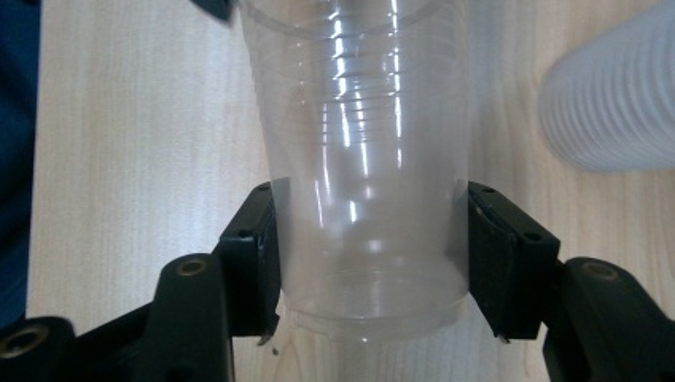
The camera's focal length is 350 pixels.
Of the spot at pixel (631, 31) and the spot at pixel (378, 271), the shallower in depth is the spot at pixel (378, 271).
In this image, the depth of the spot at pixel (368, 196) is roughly 0.078 m.
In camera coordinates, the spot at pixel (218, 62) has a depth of 0.173 m.
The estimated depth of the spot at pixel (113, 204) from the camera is 0.168 m.
